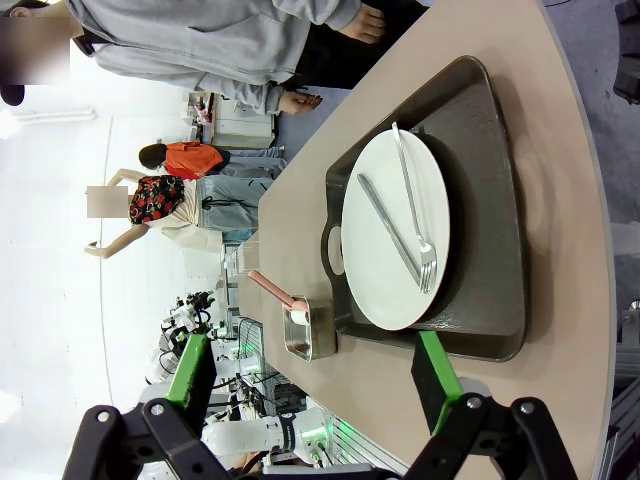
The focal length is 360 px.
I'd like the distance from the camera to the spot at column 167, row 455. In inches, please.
2.9
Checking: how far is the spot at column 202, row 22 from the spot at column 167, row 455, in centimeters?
81.1
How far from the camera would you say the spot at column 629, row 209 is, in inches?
30.0
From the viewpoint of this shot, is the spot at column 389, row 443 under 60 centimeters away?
Yes.
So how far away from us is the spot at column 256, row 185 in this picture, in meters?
1.964
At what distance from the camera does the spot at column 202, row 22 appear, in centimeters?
64.8
